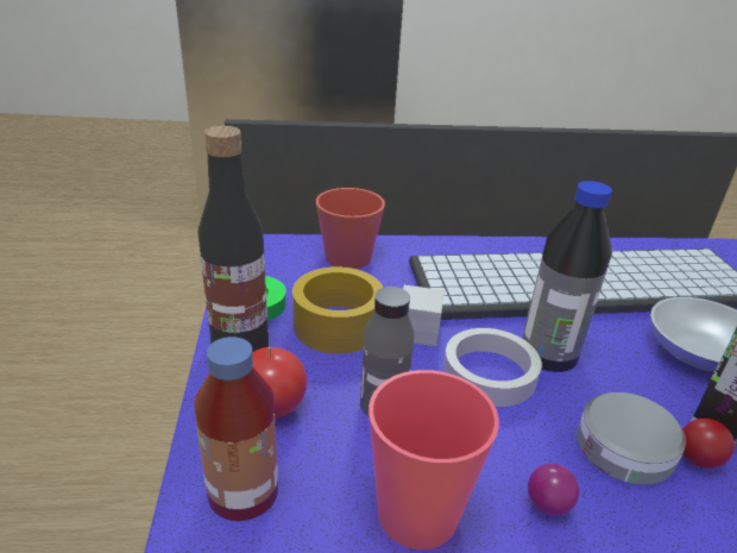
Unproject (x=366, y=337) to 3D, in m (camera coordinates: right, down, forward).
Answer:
(-0.002, 0.053, 0.525)

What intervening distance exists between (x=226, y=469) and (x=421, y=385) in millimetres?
154

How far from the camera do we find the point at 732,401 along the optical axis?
52.4cm

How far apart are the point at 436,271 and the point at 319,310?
7.86 inches

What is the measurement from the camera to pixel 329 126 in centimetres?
95.6

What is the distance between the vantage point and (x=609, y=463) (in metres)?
0.509

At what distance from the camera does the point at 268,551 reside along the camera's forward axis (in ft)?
1.445

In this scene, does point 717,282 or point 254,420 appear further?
point 717,282

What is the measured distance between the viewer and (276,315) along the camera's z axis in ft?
2.266

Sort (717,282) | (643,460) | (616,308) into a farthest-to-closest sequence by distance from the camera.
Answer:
1. (717,282)
2. (616,308)
3. (643,460)

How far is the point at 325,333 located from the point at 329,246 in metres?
0.177

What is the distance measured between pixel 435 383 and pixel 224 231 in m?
0.234

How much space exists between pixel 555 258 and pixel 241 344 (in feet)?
1.039

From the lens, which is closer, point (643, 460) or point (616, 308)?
point (643, 460)

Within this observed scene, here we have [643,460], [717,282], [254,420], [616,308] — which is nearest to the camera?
[254,420]

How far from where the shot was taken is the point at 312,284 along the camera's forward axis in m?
0.681

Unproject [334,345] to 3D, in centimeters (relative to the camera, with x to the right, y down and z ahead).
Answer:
(-3.6, 7.2, 63.5)

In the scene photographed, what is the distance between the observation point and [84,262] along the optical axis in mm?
1990

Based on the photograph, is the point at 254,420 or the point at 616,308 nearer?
the point at 254,420

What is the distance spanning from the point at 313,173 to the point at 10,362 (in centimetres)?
107.7

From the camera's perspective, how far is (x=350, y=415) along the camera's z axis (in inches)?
22.22

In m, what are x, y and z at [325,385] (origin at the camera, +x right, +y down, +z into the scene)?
(-0.043, 0.108, 0.598)

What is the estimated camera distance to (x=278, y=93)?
6.494 ft
